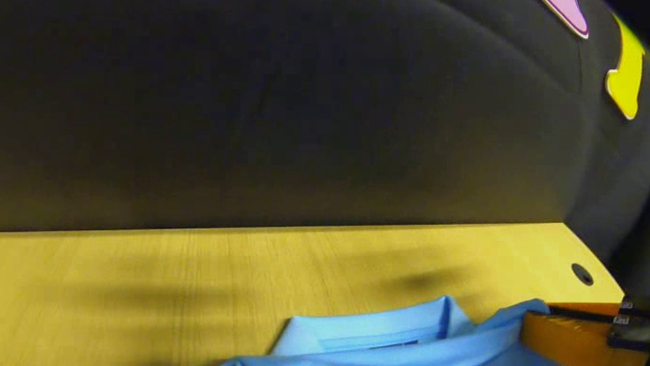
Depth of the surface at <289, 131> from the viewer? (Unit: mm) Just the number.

192

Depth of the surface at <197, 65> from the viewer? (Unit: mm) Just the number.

139

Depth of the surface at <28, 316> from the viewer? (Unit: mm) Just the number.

127

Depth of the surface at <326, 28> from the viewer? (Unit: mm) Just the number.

137

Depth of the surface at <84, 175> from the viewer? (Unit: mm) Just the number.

169

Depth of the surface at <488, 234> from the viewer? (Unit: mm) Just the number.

352

